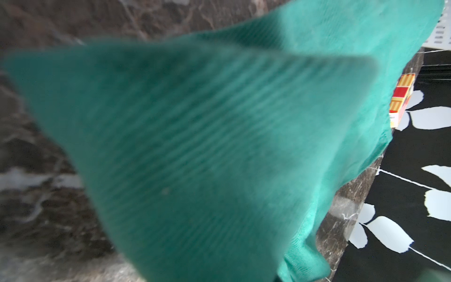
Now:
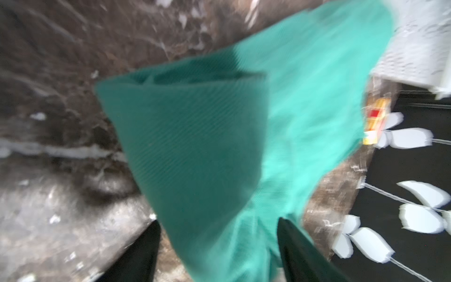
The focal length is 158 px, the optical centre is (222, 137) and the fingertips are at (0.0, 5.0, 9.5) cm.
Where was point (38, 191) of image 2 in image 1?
out of view
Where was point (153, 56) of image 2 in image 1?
[103, 13]
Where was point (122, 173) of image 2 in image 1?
[76, 204]
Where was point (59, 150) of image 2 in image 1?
out of view
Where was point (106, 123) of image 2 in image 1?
[30, 131]
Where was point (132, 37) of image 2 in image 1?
out of view
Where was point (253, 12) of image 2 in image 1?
out of view
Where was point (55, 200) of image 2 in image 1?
out of view
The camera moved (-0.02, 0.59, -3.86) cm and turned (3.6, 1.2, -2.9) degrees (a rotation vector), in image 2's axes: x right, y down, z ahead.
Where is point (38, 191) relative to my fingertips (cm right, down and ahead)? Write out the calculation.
Match in image 1: out of view, so can't triangulate
Depth: about 8.2 cm
Right of the camera: about -9.6 cm
Down from the camera: about 2.6 cm
From the fingertips = (right, down, depth) - fingertips = (-9.6, 2.6, 8.2) - (0.0, 5.0, 9.5) = (-9.6, -2.4, -1.3) cm
If I closed now, would that point be between the fingertips? no
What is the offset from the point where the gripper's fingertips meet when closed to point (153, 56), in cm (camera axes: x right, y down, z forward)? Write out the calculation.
Match in image 1: (103, 13)
Lens distortion: small
Corrected for the turn = (103, 13) rotated by (-3.6, -1.2, 2.9) degrees = (110, 21)
Parallax in x = 110 - 153 = -43 px
Pixels from centre = 110 - 222 = -112 px
Depth = (focal length * move right - pixels from centre * move ahead) / parallax = (158 * (-0.02) - (-112) * (-3.86)) / (-43) = (-3.16 - 432.32) / (-43) = -435.48 / (-43) = 10.1 cm
Right of the camera: about -4.4 cm
Down from the camera: about -4.9 cm
From the fingertips = (right, down, depth) - fingertips = (-4.4, -4.9, 10.1) - (0.0, 5.0, 9.5) = (-4.4, -9.9, 0.6) cm
If I closed now, would that point be between the fingertips? no
